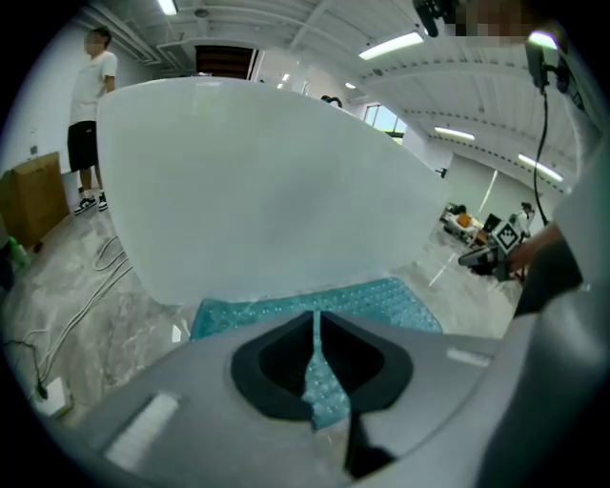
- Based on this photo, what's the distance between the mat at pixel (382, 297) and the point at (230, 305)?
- Looks like 555 mm.
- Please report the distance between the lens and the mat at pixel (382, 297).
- Around 533 mm.
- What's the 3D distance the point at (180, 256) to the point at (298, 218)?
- approx 312 mm
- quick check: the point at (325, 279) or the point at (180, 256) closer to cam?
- The point at (180, 256) is nearer the lens.
